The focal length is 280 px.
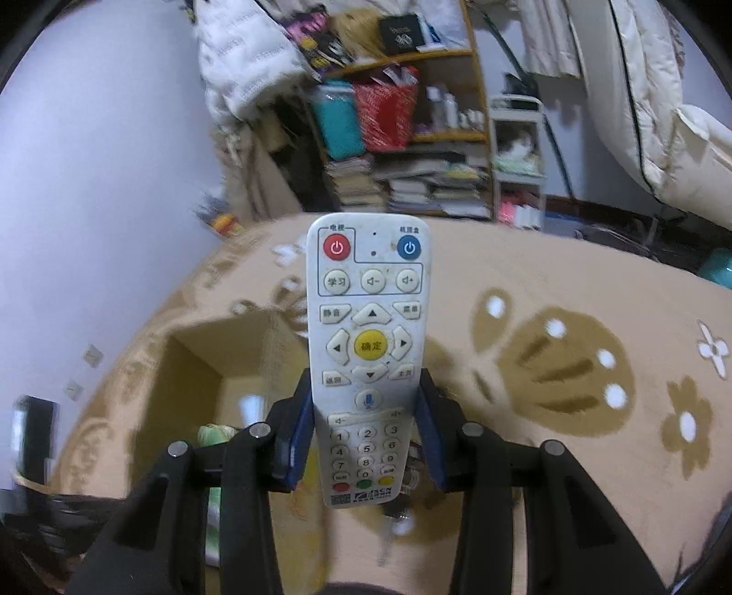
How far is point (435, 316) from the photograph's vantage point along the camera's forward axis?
1.039 feet

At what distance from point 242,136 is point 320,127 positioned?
0.323 metres

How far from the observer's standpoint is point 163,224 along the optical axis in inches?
39.71

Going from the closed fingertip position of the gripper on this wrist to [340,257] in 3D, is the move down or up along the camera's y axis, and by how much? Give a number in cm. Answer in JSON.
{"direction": "up", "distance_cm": 5.1}

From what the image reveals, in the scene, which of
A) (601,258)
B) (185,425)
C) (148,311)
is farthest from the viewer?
(148,311)

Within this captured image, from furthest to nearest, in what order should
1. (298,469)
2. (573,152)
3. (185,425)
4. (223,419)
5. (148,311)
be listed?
(148,311) > (573,152) > (223,419) > (185,425) > (298,469)

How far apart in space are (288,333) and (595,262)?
422 mm

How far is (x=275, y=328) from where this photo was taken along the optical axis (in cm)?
21.5

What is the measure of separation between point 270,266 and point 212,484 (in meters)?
0.446

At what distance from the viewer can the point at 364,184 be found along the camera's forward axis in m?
1.088

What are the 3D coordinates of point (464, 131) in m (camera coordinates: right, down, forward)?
(0.359, -0.623, 0.838)

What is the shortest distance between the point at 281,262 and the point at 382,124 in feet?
2.179

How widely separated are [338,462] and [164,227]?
53.07 inches

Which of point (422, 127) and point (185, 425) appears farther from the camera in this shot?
point (422, 127)

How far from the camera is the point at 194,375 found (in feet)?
0.882

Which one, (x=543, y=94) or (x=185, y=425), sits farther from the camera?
(x=543, y=94)

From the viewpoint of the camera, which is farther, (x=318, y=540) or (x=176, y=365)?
(x=176, y=365)

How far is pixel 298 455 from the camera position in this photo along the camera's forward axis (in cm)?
7.3

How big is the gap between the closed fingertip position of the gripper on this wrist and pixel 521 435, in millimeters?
178

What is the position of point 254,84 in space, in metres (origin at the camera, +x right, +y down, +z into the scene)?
(-0.328, -0.651, 0.600)

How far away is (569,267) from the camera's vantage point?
1.032 feet

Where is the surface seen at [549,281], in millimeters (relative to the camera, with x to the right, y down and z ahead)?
(237, -29, 305)

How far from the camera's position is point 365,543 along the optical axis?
176mm

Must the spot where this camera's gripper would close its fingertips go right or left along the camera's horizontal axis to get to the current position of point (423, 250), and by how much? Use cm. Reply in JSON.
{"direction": "right", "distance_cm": 1.9}

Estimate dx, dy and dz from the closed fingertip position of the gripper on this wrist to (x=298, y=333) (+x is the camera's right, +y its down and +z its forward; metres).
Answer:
(-0.084, 0.000, 0.218)

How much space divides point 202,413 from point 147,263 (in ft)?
3.636

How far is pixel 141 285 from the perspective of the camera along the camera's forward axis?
0.975 meters
